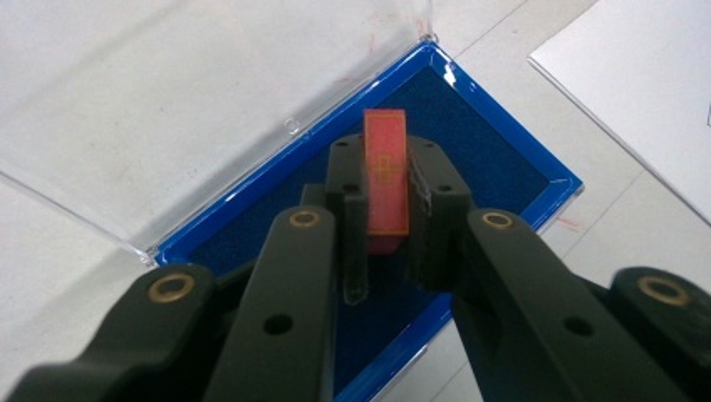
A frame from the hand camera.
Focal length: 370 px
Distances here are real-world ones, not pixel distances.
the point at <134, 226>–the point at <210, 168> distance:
35 millimeters
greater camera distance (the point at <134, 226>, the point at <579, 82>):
the point at <579, 82>
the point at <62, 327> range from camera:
127 millimeters
